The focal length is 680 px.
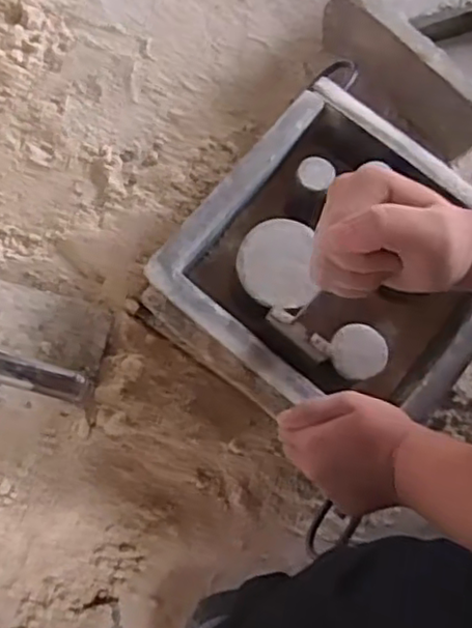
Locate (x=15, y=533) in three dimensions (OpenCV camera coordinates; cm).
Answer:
(-18.1, 17.7, 56.2)

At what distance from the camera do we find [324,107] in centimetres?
59.0

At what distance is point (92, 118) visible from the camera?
0.697 meters

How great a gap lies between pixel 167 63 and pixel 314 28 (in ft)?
0.554

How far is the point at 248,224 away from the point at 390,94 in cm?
21.5

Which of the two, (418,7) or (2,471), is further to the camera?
(418,7)

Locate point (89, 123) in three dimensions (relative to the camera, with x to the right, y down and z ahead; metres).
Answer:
(-0.154, -0.201, 0.695)

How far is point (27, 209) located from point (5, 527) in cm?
29.9

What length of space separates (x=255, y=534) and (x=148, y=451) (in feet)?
0.397

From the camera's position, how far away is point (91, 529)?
59.7 centimetres

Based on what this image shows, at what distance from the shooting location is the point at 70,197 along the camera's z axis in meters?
0.671

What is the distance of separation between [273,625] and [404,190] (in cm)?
21.8

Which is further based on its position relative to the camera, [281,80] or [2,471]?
[281,80]

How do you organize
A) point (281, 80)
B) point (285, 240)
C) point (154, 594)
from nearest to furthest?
point (285, 240) → point (154, 594) → point (281, 80)

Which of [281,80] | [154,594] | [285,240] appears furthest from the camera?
[281,80]

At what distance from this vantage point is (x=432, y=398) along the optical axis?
54.5 cm

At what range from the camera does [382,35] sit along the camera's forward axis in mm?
645

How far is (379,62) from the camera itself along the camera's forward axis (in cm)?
67.4

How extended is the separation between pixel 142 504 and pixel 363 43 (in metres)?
0.487

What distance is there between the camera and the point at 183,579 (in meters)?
0.618

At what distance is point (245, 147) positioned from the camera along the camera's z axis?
699mm

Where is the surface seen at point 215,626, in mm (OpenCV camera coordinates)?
(-19, 255, 588)

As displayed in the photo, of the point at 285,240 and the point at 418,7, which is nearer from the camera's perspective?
the point at 285,240
